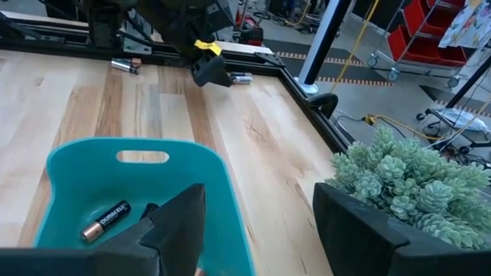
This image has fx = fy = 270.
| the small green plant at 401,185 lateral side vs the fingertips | right |
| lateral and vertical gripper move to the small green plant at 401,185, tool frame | right: 13 centimetres, down: 5 centimetres |
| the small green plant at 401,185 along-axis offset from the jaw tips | 10 centimetres |
